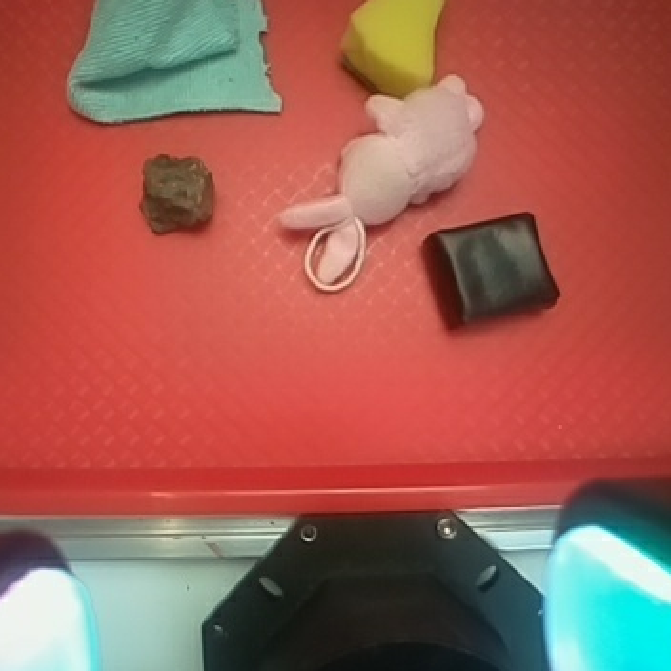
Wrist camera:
(1) The brown rock should sit in the middle of the final image. Adding canvas is not allowed, only trimming: which side, right or left?
Solution: right
(2) To keep the blue cloth at (172, 42) in view, which half of the photo should you cover, the left or right?
Solution: right
